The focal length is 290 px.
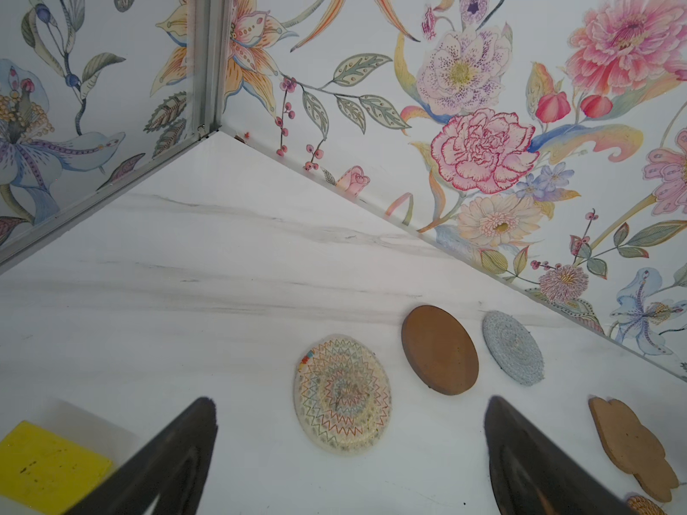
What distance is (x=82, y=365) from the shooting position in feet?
0.770

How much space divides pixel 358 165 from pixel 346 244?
0.158m

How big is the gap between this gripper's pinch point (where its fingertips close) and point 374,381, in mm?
231

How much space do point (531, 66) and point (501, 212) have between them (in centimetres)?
20.8

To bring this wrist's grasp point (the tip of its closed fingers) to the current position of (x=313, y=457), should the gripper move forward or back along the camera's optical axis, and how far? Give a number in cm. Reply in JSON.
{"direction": "forward", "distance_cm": 15.8}

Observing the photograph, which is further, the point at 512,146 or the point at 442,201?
the point at 442,201

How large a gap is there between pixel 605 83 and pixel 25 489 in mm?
652

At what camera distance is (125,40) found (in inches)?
13.04

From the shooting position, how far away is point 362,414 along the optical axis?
11.30 inches

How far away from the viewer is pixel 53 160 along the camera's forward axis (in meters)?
0.321

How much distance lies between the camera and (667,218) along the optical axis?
1.455ft

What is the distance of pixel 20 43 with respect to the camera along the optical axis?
0.250m

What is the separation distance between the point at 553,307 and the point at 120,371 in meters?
0.707

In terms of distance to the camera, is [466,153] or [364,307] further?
[466,153]

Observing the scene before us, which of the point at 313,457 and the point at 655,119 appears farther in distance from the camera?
the point at 655,119

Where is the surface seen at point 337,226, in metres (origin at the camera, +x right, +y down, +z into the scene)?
(-0.008, -0.046, 0.449)

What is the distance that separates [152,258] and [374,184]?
14.07 inches

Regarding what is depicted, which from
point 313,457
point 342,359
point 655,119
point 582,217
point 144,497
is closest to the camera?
point 144,497

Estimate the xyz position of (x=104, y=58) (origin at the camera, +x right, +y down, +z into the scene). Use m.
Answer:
(-0.263, -0.206, 0.320)

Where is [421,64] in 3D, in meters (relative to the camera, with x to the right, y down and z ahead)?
(0.111, -0.257, 0.401)

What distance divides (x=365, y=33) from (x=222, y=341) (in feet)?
1.353

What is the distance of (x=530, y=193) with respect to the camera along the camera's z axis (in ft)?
1.537

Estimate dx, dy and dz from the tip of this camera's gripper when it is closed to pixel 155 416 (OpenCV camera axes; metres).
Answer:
(-0.149, 0.068, 0.136)

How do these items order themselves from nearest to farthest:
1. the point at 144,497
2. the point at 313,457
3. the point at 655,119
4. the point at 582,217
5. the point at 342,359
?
the point at 144,497 < the point at 313,457 < the point at 342,359 < the point at 655,119 < the point at 582,217

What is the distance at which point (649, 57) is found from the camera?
340 millimetres

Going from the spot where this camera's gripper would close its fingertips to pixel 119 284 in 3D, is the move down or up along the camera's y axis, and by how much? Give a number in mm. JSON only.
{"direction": "up", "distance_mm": 25}

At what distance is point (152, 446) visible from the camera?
0.074 metres
